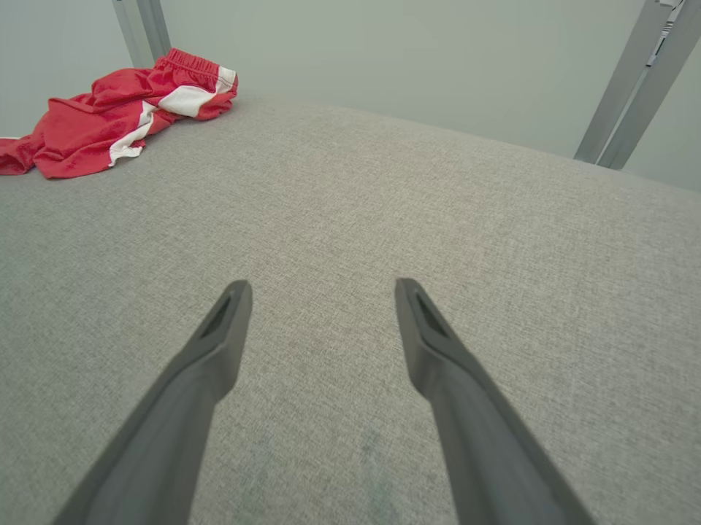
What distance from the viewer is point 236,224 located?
0.260 metres

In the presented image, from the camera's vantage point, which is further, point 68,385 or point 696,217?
point 696,217

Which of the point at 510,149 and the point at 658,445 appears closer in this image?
the point at 658,445

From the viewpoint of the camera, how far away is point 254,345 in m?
0.193

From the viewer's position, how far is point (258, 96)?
1.526 feet

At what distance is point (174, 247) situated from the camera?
0.243 meters

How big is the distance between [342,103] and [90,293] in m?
0.671

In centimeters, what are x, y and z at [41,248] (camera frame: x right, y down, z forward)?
(-23.4, -1.1, 24.5)

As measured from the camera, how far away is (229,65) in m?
0.834

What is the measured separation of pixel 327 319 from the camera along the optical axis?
0.205 metres

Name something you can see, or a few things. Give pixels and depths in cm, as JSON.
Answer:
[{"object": "garment", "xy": [98, 124], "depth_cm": 33.7}]

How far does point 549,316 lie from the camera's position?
0.212 meters

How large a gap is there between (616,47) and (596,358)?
54.1cm

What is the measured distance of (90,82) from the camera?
71.5 centimetres

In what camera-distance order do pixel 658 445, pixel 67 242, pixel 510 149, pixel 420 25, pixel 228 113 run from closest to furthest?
pixel 658 445 → pixel 67 242 → pixel 510 149 → pixel 228 113 → pixel 420 25

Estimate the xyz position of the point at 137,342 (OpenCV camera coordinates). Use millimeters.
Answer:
(-122, 46, 194)

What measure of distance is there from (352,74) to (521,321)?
0.662 metres

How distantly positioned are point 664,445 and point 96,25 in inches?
40.85
